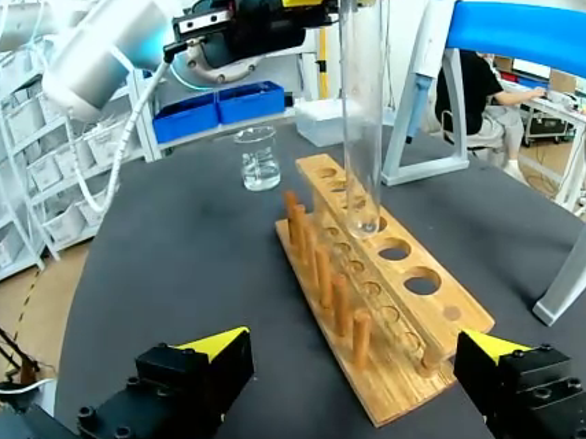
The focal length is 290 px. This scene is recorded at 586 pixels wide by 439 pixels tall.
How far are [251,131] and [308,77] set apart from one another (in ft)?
6.427

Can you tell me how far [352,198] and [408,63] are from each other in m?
2.751

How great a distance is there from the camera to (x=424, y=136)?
1.816 feet

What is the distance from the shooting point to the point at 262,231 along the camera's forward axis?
1.156ft

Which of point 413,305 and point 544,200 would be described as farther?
point 544,200

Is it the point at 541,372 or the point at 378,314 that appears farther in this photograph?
the point at 378,314

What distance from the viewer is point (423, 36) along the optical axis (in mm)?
260

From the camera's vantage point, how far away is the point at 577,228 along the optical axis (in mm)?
249

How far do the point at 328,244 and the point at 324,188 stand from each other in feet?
0.221

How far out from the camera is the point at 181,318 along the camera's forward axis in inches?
10.10

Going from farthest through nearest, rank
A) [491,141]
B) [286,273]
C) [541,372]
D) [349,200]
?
[491,141]
[286,273]
[349,200]
[541,372]

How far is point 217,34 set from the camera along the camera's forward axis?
178 mm

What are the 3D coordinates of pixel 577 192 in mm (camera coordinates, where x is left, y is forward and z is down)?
(-1675, 1105, -192)

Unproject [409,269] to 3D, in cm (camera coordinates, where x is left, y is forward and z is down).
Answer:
(-6.6, 15.3, 2.9)

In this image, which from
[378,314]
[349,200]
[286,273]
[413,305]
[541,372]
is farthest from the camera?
[286,273]

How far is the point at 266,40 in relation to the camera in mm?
174

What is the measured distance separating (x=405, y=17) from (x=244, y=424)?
2909mm

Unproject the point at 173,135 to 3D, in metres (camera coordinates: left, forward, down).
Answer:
(0.763, 1.649, -0.516)

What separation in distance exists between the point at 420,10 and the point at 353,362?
296.9 cm

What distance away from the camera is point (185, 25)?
0.459 ft

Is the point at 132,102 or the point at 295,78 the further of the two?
the point at 295,78

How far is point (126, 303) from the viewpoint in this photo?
0.282 meters

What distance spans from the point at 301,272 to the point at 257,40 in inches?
7.84
